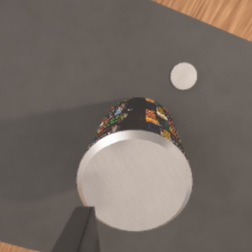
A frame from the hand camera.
(1) Say how far the spot at pixel <212, 186> is from the spot at pixel <147, 24>.
a) 17.9cm
b) 34.0cm
c) 122.8cm
d) 64.6cm
Solution: a
(2) If I drew a straight line from the can @ <136, 168> to the coin @ <184, 75>, how long would it be?
a) 6.3cm
b) 24.1cm
c) 12.4cm
d) 3.3cm
Solution: c
(3) The can @ <136, 168> or the coin @ <184, 75>: which one is farther away from the camera?
a) the can
b) the coin
Solution: b
